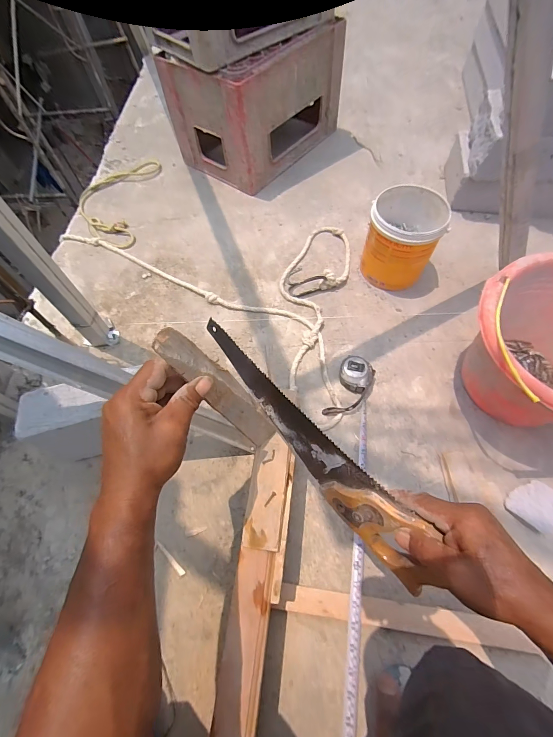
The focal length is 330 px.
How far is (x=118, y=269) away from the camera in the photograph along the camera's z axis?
0.852 m

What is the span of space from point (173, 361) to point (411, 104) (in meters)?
1.463

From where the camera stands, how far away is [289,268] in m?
0.813

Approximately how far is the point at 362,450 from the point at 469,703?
15.58 inches

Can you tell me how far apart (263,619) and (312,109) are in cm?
129.3

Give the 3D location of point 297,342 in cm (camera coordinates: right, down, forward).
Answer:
(4.7, -5.7, 71.9)

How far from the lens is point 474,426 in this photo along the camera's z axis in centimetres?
61.6

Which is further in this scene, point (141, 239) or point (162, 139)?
point (162, 139)

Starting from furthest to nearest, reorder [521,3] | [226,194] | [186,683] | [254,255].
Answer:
[226,194], [254,255], [186,683], [521,3]

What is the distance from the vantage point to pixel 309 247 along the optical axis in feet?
2.785

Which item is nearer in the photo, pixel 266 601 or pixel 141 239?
pixel 266 601

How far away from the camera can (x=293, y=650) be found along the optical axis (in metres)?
0.481

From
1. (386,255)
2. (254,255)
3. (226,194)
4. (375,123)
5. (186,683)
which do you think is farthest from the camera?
(375,123)

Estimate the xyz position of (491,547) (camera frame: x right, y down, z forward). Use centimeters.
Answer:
(17.2, 14.4, 26.3)

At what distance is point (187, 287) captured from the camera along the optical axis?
2.635ft

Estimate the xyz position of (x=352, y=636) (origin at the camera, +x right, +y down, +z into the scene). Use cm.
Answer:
(10.9, 38.4, 47.0)

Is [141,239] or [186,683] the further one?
[141,239]

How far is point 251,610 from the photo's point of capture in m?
0.403

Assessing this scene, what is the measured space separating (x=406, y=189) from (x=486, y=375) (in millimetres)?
438

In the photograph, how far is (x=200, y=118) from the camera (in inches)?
34.96

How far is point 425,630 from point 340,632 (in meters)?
0.122

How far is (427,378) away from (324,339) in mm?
224

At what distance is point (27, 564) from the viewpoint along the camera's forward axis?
1.820 feet
